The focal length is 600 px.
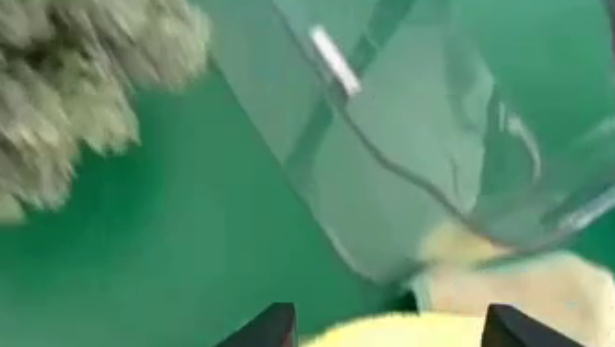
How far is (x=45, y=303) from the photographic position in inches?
9.62

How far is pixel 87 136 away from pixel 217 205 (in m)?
0.118

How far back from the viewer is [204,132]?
298 mm

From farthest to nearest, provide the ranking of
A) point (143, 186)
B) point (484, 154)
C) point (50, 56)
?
point (484, 154)
point (143, 186)
point (50, 56)

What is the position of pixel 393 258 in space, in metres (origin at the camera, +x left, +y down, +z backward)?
(-0.044, 0.044, -0.303)

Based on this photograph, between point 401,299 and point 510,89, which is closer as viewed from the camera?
point 401,299

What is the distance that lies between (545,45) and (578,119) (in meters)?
0.055

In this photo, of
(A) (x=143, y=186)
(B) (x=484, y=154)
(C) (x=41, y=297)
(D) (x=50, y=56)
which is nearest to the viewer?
(D) (x=50, y=56)

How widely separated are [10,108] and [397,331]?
16.5 cm

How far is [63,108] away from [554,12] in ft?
1.166

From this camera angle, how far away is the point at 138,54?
0.181 metres

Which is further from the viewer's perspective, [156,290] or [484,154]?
[484,154]

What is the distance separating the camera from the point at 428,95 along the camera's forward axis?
0.352 metres

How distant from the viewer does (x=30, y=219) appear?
255mm

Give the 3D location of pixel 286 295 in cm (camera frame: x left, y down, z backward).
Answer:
(1.0, 5.8, -27.9)

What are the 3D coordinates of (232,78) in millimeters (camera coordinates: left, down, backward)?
(38, -47, -312)

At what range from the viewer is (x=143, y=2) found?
17.5 centimetres

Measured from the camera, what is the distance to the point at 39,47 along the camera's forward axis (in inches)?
6.54

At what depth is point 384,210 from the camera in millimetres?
311

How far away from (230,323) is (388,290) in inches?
3.23

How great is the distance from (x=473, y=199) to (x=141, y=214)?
0.179m

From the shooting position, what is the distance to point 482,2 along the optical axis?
15.59 inches

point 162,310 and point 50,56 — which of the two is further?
point 162,310
